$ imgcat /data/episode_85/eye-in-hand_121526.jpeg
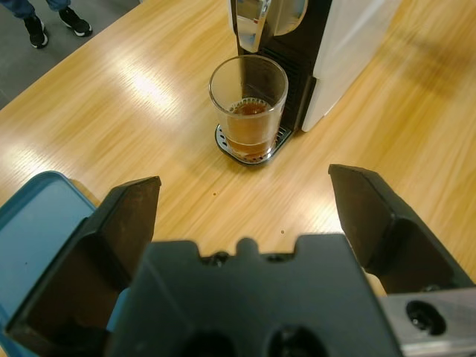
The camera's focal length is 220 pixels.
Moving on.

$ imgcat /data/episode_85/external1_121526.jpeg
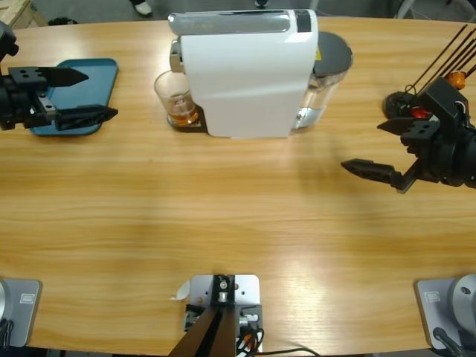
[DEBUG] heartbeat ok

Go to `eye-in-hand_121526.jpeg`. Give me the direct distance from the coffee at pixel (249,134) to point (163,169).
5.5 in.
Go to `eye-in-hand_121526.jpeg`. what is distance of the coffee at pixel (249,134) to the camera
8.8 in.
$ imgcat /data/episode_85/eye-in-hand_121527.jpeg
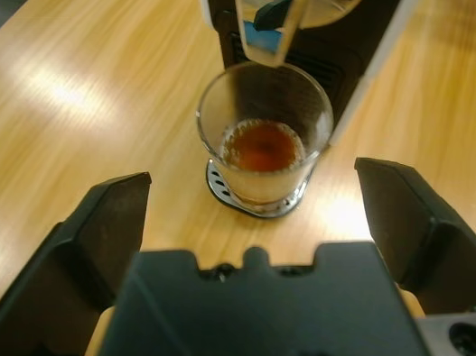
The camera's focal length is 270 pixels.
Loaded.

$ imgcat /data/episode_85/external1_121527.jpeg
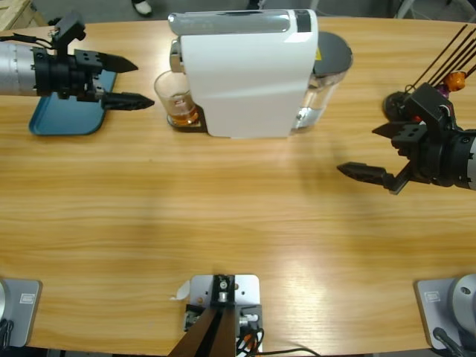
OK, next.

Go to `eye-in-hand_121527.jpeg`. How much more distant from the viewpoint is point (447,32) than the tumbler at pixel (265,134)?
4.3 in.
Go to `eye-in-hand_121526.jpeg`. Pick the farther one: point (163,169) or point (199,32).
Point (199,32).
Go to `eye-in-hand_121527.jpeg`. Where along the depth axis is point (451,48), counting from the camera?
11.5 in.
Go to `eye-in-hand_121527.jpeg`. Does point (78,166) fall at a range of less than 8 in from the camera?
No.
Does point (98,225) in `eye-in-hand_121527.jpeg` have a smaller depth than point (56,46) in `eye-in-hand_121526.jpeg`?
Yes.
